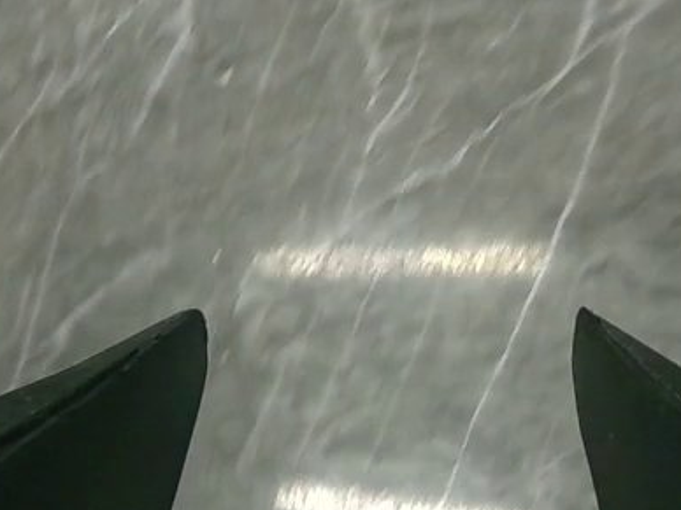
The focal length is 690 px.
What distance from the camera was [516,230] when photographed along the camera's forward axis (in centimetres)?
31.4

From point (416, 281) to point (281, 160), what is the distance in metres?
0.104

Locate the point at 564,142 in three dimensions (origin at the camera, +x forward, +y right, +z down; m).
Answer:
(0.308, 0.103, -0.052)

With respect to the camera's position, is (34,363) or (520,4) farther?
(34,363)

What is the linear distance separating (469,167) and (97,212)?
0.778 ft

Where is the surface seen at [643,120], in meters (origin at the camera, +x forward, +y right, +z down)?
(0.293, 0.134, -0.060)

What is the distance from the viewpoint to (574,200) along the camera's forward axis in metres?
0.303

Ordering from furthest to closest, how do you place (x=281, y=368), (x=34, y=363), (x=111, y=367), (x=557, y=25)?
(x=34, y=363), (x=281, y=368), (x=557, y=25), (x=111, y=367)

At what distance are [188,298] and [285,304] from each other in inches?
2.50

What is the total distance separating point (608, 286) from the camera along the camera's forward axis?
0.293 metres

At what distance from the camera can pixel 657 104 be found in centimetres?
29.1

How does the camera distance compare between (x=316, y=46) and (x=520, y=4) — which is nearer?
(x=520, y=4)

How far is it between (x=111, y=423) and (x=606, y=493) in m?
0.084

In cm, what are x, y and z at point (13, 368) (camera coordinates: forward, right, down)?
(45.6, -20.5, 7.2)

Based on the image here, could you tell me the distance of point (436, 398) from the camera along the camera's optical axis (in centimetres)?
32.4

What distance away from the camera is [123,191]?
42.9 centimetres

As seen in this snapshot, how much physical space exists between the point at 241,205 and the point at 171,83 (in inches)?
3.73

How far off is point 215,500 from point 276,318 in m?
0.103

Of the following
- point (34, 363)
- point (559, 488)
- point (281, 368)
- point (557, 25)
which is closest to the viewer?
point (559, 488)

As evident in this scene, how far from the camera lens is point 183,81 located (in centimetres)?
41.7

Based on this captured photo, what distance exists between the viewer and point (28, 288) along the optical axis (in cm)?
45.8

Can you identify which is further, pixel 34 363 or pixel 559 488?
pixel 34 363

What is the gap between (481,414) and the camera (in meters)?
0.313
